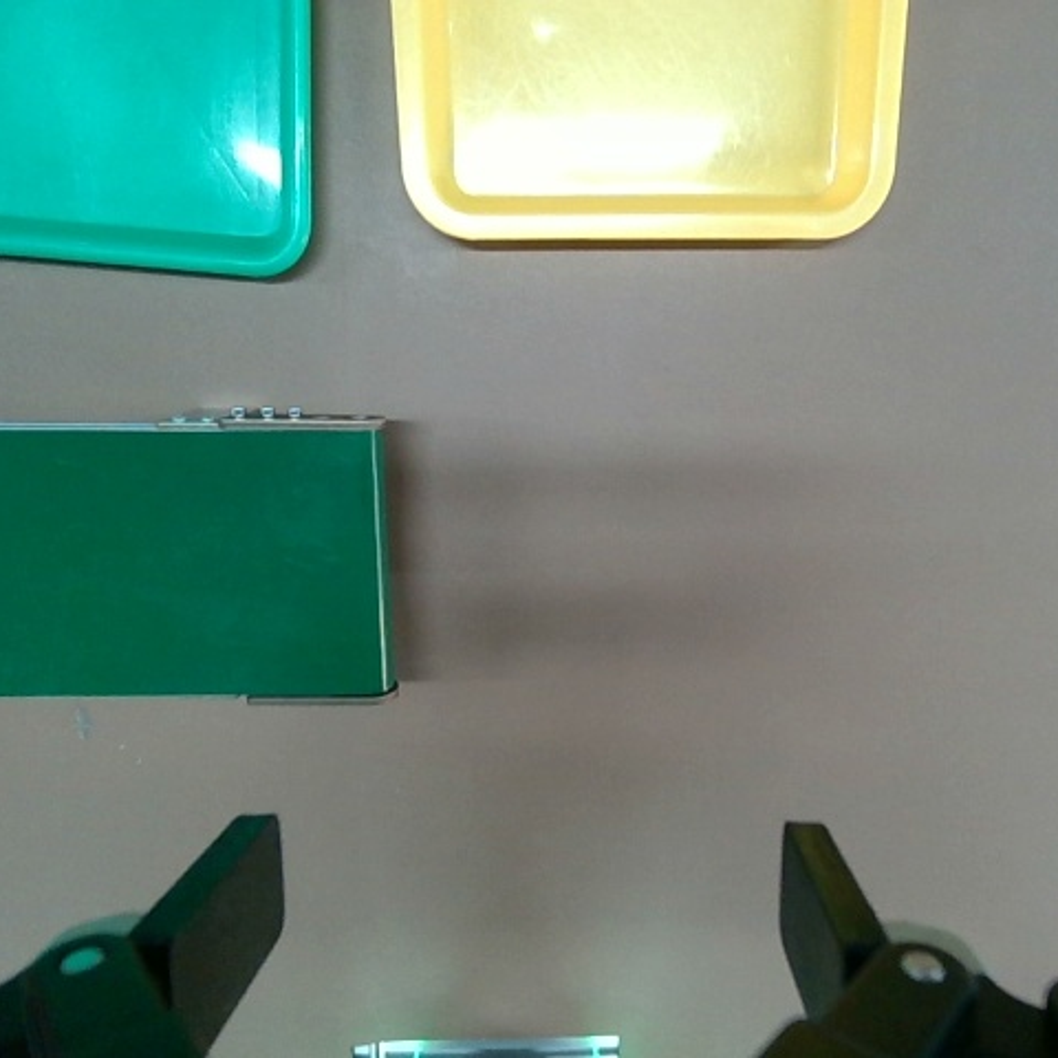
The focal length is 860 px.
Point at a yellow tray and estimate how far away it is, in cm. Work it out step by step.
Pixel: (558, 120)
Edges: (400, 120), (895, 120)
Apparent size = 895 - 400 = 495 px
Physical size ≈ 26.4 cm
Distance from the camera = focal length · physical size / apparent size = 860 · 26.4 / 495 = 45.9 cm
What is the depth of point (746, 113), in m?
0.471
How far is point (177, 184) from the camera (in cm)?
46.7
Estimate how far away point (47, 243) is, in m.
0.452
